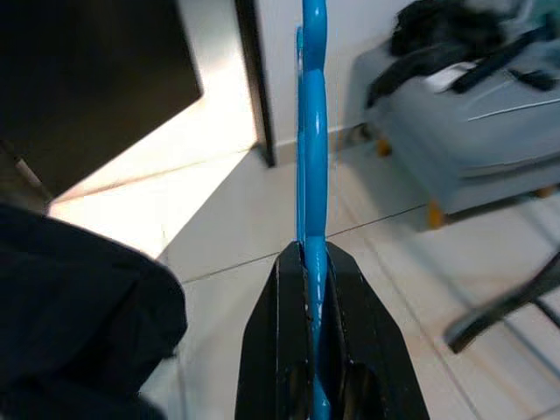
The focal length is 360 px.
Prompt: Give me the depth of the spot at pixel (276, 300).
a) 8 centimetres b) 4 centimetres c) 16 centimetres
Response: a

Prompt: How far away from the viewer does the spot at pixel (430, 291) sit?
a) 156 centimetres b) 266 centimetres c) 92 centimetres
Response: c

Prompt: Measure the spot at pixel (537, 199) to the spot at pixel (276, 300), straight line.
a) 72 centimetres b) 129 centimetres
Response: b

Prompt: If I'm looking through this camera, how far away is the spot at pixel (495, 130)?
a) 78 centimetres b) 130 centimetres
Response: a

